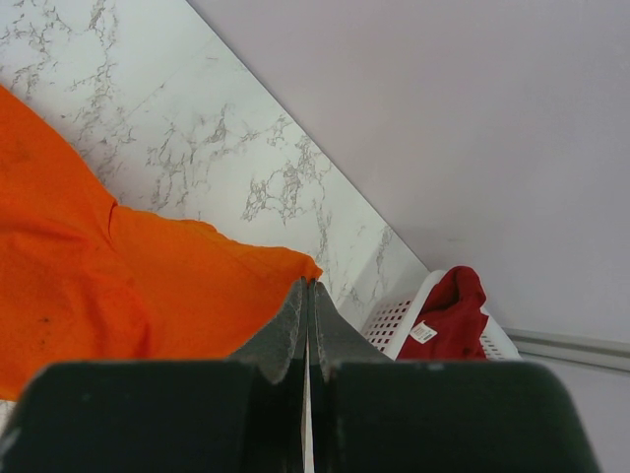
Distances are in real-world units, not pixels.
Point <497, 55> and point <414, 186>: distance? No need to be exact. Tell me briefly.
I get 18 cm.

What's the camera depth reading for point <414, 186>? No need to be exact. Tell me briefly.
Depth: 45 cm.

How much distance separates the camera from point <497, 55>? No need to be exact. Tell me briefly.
I'd say 28 cm.

